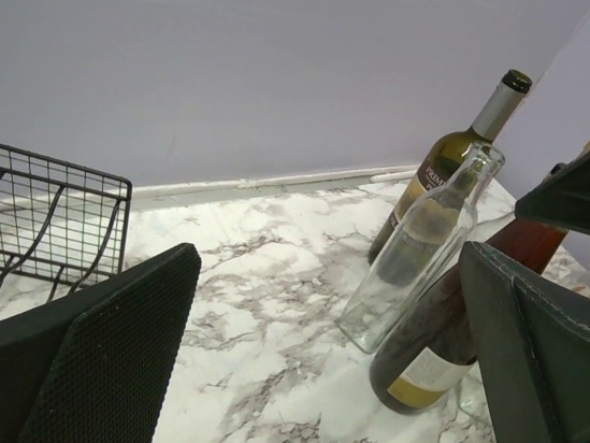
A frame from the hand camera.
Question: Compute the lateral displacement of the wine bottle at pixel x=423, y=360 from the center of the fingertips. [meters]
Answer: To line the gripper up with the wine bottle at pixel x=423, y=360, it needs to move 0.073 meters to the right.

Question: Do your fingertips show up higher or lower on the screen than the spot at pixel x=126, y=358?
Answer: In the picture, the fingertips appear higher than the spot at pixel x=126, y=358.

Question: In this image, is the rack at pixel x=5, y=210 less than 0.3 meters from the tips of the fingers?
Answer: No

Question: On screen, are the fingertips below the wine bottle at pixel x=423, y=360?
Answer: No.

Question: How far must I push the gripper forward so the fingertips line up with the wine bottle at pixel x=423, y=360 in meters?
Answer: Along where the gripper points, the separation between its tips and the wine bottle at pixel x=423, y=360 is 0.069 meters.

